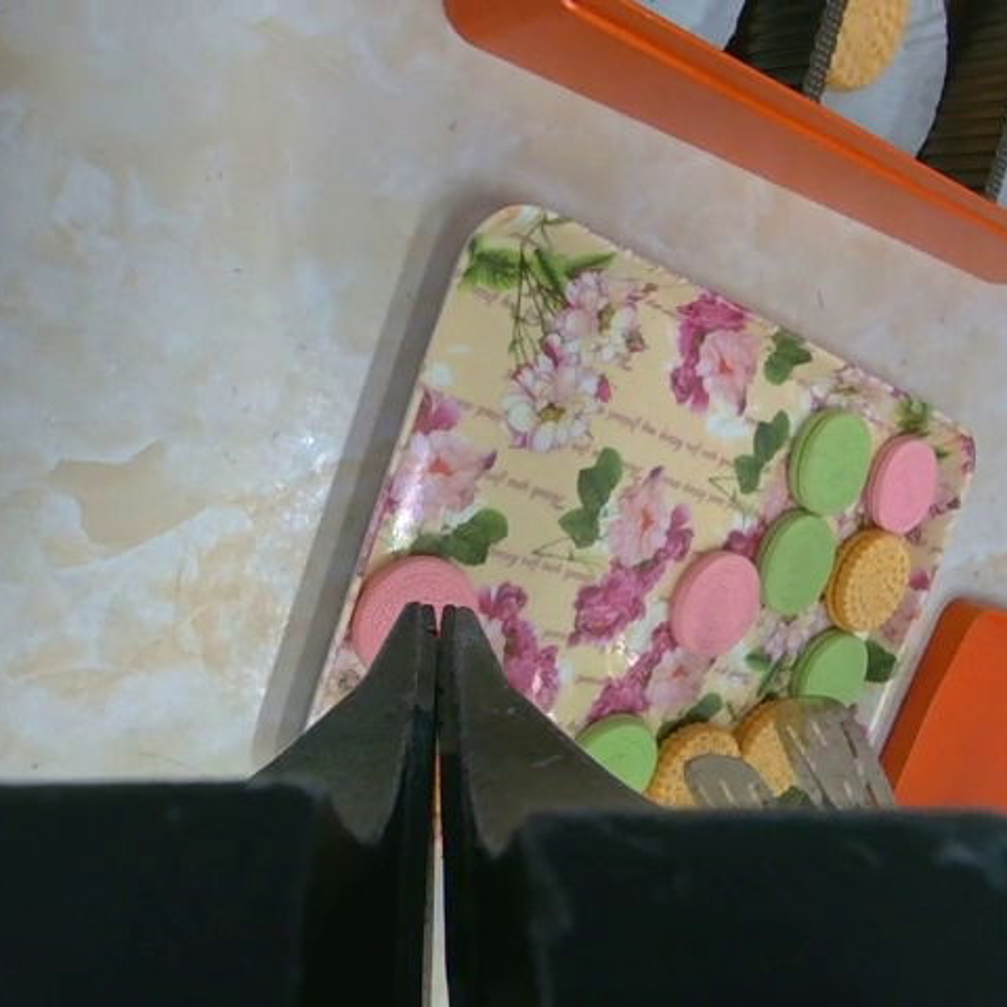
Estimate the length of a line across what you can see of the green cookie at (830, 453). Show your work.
Actual size ≈ 4.6 cm
Opposite edges: (830, 410), (830, 515)
Apparent size = 515 - 410 = 105 px
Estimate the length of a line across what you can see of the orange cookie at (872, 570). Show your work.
Actual size ≈ 4.8 cm
Opposite edges: (852, 632), (886, 531)
Apparent size = √((886 - 852)² + (632 - 531)²) = 107 px
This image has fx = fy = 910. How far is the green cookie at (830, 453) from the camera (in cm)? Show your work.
Depth = focal length · actual size / apparent size = 910 · 4.6 / 105 = 39.9 cm
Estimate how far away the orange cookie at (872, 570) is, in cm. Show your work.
Depth = focal length · actual size / apparent size = 910 · 4.8 / 107 = 40.8 cm
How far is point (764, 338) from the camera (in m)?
0.34
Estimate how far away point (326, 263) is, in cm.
26.3
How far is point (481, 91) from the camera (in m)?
0.27
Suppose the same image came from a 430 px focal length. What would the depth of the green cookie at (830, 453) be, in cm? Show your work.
Depth = focal length · actual size / apparent size = 430 · 4.6 / 105 = 18.8 cm
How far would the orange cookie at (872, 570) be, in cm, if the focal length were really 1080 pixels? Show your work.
Depth = focal length · actual size / apparent size = 1080 · 4.8 / 107 = 48.4 cm
